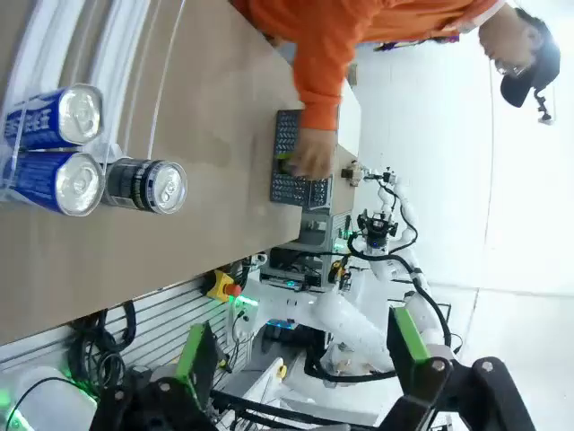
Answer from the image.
> Roughly how far is the surface at [200, 134] from the surface at [527, 111] in the actual scene? [cm] Reply in plain English.
Looks like 535.7cm.
> Is it the surface at [82, 275] or the surface at [485, 109] that's closer to the camera? Reply in plain English.
Closer: the surface at [82, 275]
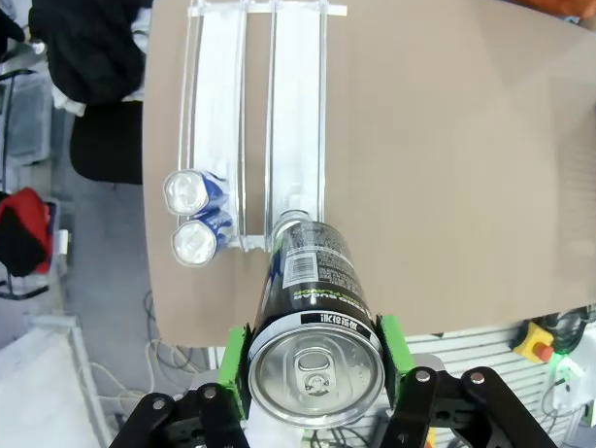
> Roughly how far is the surface at [89, 329] from the surface at [31, 392] in the actual scene? [cm] Reply in plain English.
Looks like 44.8cm.
> Is it the surface at [545, 216] or the surface at [133, 257] that's closer to the camera? Reply in plain English.
Closer: the surface at [545, 216]
